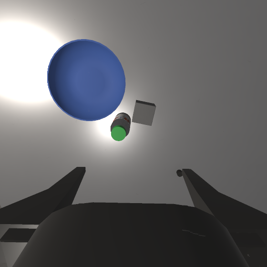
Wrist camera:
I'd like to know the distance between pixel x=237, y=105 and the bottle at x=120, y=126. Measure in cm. ~30.7 cm
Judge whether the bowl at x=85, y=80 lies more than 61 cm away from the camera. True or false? false
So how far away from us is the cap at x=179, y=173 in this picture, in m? ~0.503 m
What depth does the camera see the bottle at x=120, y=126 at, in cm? ~36.4 cm
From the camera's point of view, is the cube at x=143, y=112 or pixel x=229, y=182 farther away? pixel x=229, y=182
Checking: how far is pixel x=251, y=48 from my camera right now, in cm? ~41.8 cm
